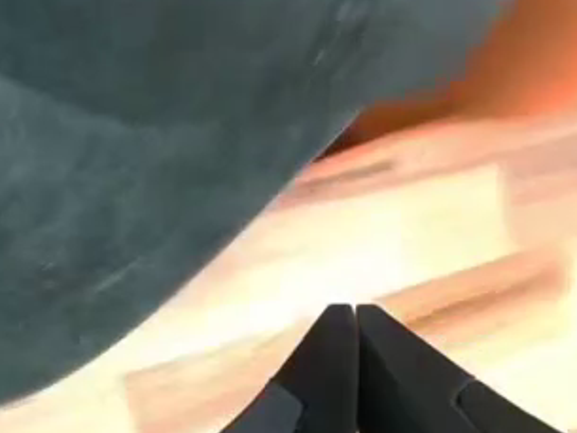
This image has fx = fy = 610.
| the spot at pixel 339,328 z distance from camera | 9.3cm |
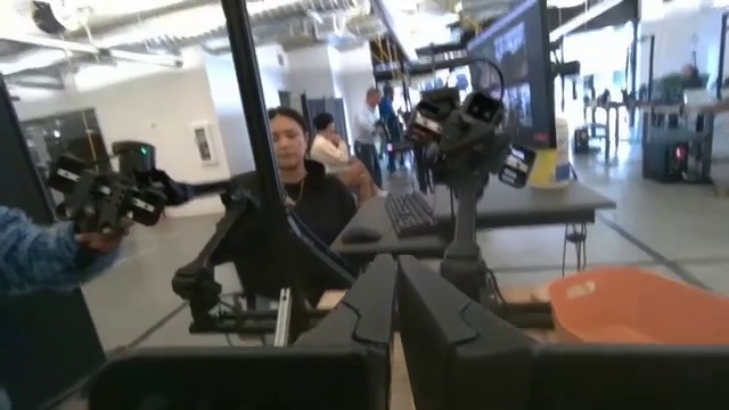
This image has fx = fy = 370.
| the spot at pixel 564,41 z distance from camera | 472.7cm |
